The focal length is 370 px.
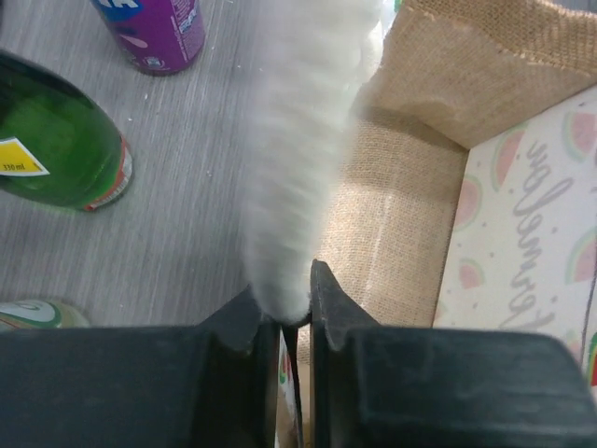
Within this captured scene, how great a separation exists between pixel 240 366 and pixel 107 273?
24.1cm

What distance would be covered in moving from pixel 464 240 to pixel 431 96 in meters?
0.111

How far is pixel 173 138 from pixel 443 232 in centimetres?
22.3

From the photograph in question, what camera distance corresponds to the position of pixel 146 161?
0.886ft

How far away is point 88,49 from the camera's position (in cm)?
27.4

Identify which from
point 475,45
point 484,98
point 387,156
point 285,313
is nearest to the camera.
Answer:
point 285,313

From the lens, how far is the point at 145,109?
10.80 inches

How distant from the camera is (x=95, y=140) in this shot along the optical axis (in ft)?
0.637

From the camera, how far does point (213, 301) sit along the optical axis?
0.868ft

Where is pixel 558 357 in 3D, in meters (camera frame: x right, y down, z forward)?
(0.024, 0.012, 0.033)

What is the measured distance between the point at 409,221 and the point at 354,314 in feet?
0.704

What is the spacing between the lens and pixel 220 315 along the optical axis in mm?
89

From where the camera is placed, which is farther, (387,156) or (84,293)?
(387,156)

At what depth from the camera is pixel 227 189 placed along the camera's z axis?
10.83 inches

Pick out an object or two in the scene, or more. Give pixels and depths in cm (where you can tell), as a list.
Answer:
- purple can [154,32]: 22.6 cm
- green bottle [51,140]: 16.5 cm
- cream loop handle [308,140]

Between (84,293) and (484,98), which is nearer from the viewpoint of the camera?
(484,98)

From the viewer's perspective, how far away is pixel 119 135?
227 millimetres

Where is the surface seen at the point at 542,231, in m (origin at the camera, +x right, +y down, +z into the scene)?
(0.141, 0.004, 0.209)
